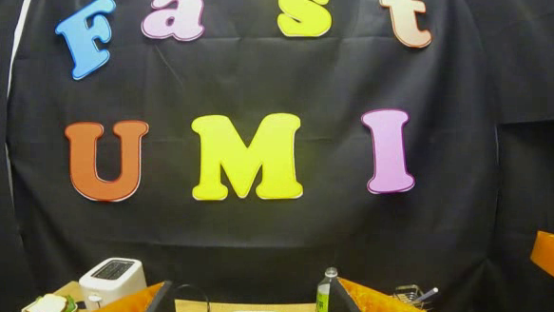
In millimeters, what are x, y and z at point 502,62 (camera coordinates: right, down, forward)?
(767, -353, 771)

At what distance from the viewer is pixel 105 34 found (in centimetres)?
87.9

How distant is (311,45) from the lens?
36.76 inches

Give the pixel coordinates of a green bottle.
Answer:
[323, 300]

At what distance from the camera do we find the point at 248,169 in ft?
3.002

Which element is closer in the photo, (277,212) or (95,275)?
(95,275)

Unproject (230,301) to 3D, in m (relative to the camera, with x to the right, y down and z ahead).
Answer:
(-0.141, 0.525, 0.859)

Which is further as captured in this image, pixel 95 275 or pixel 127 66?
pixel 127 66

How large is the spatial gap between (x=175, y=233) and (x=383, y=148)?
70.9 cm

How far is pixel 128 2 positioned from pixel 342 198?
1084 millimetres

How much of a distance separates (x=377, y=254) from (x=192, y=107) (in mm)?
801

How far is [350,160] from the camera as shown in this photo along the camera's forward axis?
0.920 m

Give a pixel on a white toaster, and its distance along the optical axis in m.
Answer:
(111, 279), 0.614 m

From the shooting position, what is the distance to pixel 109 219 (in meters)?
0.846

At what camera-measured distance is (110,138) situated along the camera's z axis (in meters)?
0.877

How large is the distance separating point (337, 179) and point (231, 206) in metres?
0.337

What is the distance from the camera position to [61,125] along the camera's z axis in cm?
84.2

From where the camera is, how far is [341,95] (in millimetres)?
930

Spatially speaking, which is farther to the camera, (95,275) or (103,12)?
(103,12)
